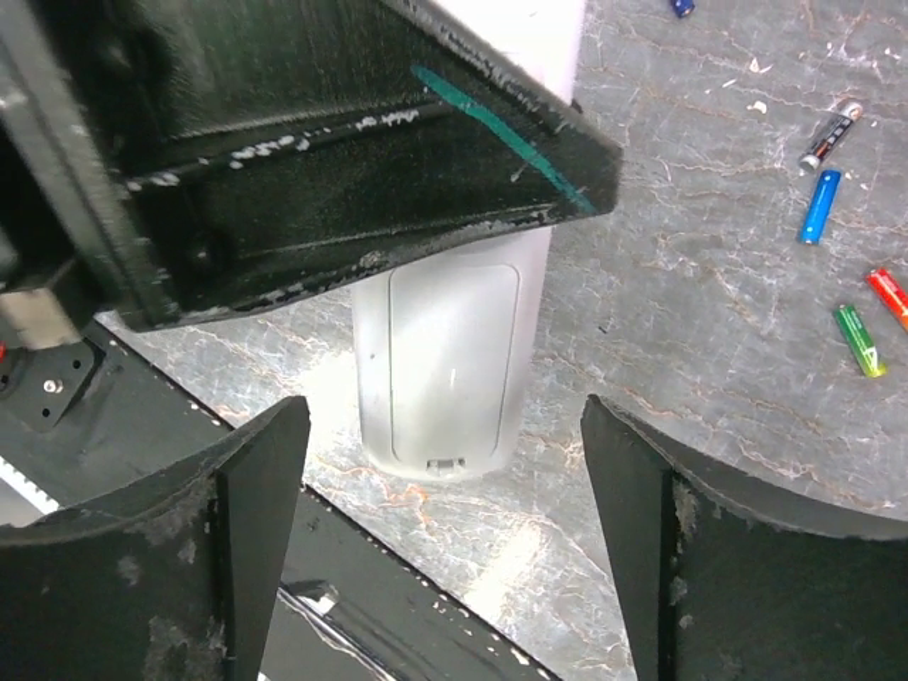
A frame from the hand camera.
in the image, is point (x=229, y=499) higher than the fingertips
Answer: No.
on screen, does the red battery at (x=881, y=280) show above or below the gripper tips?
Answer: The red battery at (x=881, y=280) appears above the gripper tips in the image.
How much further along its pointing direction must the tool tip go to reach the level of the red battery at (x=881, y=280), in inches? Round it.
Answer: About 5 in.
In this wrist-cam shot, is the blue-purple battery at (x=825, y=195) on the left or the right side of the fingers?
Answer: Right, that's it.
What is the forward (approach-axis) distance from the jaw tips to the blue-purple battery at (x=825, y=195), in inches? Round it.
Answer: That'd be 7 in.
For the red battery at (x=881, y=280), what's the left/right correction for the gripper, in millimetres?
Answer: 245 mm right or so.
